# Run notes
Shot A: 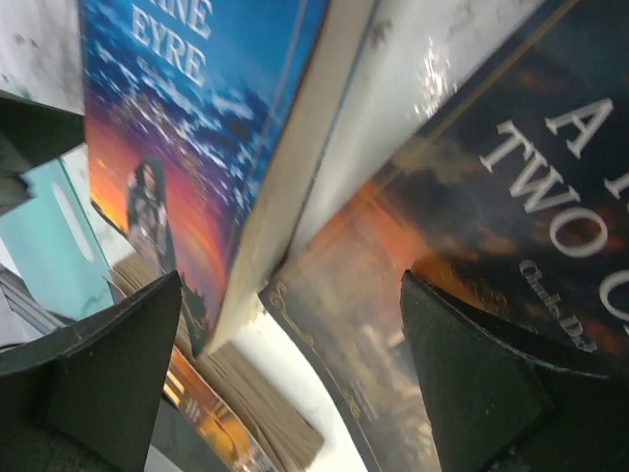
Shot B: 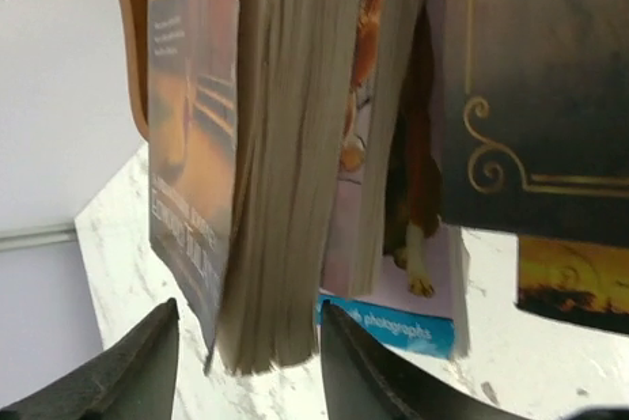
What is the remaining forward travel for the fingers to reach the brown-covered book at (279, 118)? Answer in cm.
About 3.0 cm.
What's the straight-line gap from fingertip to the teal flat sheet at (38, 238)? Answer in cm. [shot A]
About 43.1 cm.
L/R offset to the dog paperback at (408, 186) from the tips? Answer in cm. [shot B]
4.3 cm to the right.
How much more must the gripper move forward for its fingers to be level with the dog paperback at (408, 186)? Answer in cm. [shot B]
About 2.3 cm.
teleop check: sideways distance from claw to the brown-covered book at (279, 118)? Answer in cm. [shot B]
0.8 cm to the right.
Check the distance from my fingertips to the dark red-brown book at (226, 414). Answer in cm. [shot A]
About 17.5 cm.
